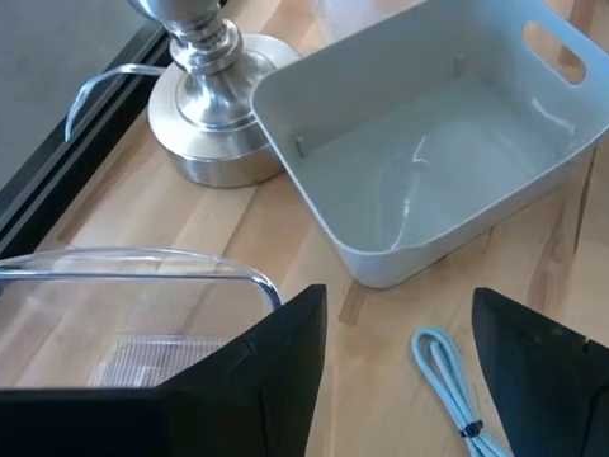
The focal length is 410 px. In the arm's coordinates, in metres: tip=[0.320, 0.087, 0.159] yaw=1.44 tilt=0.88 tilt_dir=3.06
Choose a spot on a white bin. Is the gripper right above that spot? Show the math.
White bin: pixel (428, 126)
Going straight down, the gripper lands at: (394, 396)
Gap right in the picture ~ 0.033 m
Gap up in the picture ~ 0.195 m
Picture right, in the arm's axes = (cos(yaw), sin(yaw)) = (cos(1.44), sin(1.44)) = (0.130, 0.991)
Picture up, in the arm's axes = (-sin(yaw), cos(yaw)) = (-0.991, 0.130)
Move = gap right * picture right + gap up * picture up = 0.033 * (0.130, 0.991) + 0.195 * (-0.991, 0.130) = (-0.189, 0.058) m
New position = tip + move = (0.320, 0.087) + (-0.189, 0.058) = (0.131, 0.145) m
Length of the move = sqrt((-0.189)**2 + 0.058**2) = 0.198 m
Lined up (within 0.02 m)? 0.198 >= 0.02, so no
